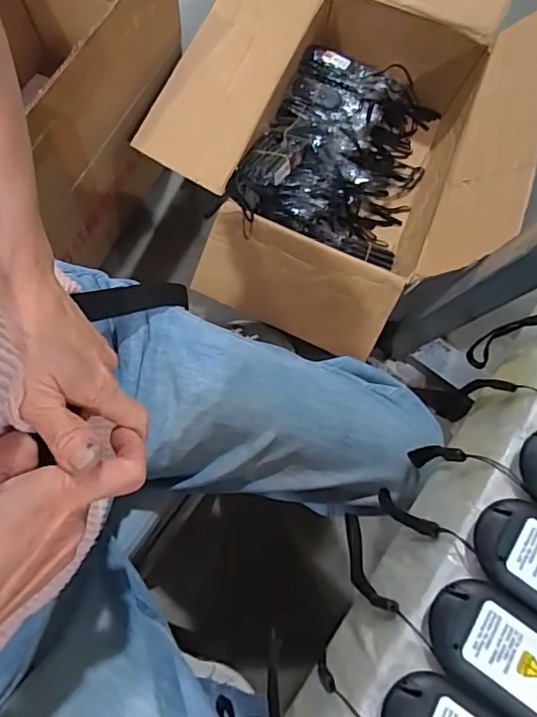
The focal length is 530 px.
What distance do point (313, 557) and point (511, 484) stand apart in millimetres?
607

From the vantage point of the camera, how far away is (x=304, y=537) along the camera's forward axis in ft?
2.814

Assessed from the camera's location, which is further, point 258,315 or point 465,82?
point 465,82

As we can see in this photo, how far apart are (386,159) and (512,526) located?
862 millimetres

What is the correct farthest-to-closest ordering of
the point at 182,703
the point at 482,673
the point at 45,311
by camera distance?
the point at 182,703
the point at 45,311
the point at 482,673

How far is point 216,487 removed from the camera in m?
0.526

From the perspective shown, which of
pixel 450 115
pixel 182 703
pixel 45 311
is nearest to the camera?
pixel 45 311

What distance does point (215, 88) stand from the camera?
72.4 cm

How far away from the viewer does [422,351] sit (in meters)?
0.876

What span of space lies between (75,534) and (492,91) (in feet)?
2.511

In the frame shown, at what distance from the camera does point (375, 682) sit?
0.262m

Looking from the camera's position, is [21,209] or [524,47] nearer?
[21,209]

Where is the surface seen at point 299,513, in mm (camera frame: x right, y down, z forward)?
(44, 229, 878)

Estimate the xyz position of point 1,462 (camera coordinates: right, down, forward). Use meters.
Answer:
(-0.131, 0.048, 0.262)

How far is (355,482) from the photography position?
51.9 centimetres

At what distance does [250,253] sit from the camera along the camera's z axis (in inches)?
30.04

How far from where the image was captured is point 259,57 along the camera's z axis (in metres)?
0.735

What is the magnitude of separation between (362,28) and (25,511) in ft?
3.129

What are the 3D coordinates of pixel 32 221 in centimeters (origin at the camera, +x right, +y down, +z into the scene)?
(-13.2, -7.7, 27.8)

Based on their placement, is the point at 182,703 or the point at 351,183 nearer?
the point at 182,703

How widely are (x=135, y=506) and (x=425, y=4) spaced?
877mm

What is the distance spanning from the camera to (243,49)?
0.739 meters

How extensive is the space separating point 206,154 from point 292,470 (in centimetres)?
45.6
